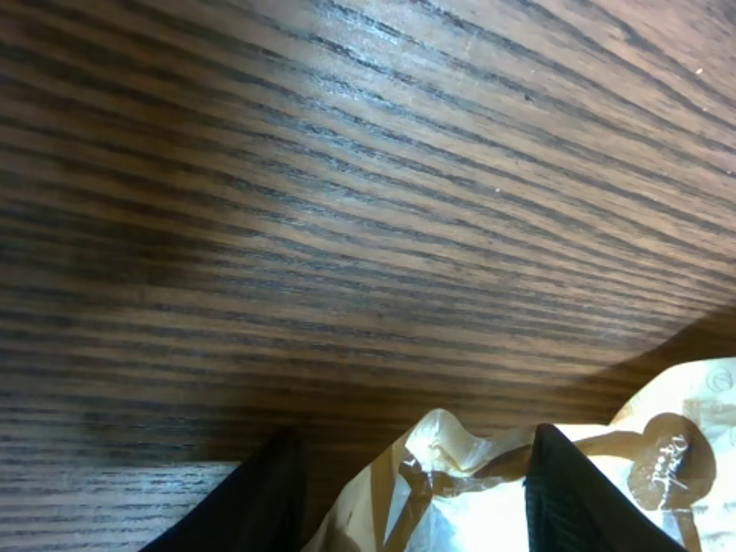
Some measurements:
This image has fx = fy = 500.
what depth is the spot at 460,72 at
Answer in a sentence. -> The photo places the spot at 460,72 at a depth of 8.4 cm.
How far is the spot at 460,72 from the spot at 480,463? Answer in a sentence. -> A straight line from the spot at 460,72 to the spot at 480,463 would be 8.0 cm long.
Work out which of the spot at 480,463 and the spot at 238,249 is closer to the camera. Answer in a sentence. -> Of the spot at 480,463 and the spot at 238,249, the one in front from the camera's view is the spot at 238,249.
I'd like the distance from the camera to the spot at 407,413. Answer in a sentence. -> The range from the camera to the spot at 407,413 is 10.5 cm.
